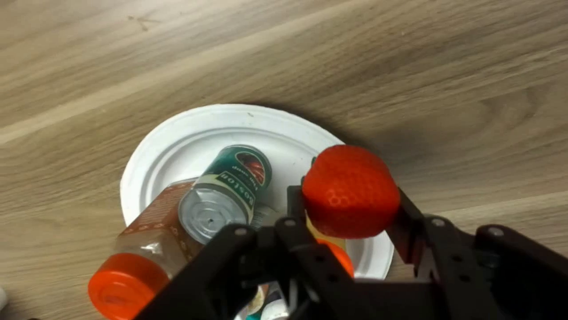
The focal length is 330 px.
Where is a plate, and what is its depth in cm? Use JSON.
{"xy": [178, 149], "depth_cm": 24.2}
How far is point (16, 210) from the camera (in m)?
0.325
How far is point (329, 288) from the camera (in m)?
0.084
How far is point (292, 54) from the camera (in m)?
0.211
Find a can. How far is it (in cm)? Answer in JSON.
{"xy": [218, 202], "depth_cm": 19.0}
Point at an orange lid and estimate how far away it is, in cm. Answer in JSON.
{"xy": [129, 279], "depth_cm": 17.0}
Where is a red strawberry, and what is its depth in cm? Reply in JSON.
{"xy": [349, 190], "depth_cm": 14.0}
